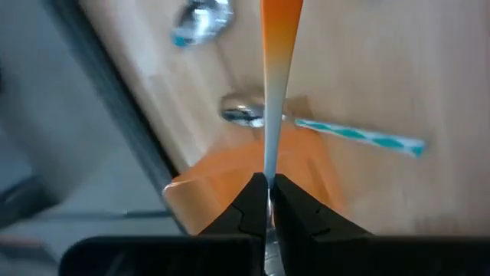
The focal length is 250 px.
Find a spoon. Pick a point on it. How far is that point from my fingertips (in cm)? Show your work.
Where the fingertips would meet: at (270, 183), depth ≈ 11.0 cm
Spoon: at (207, 14), depth ≈ 22.5 cm
Ahead = object depth - fingertip depth = 22.5 - 11.0 = 11.5 cm
Right of the fingertips ≈ -4.7 cm
Down from the fingertips ≈ -13.3 cm
Straight-line distance = √(ahead² + right² + down²) = √(11.5² + (-4.7)² + (-13.3)²) = 18.2 cm
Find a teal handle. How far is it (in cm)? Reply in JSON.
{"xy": [409, 146], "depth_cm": 23.0}
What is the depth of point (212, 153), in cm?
31.9
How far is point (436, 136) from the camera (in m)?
0.225
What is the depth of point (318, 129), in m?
0.251
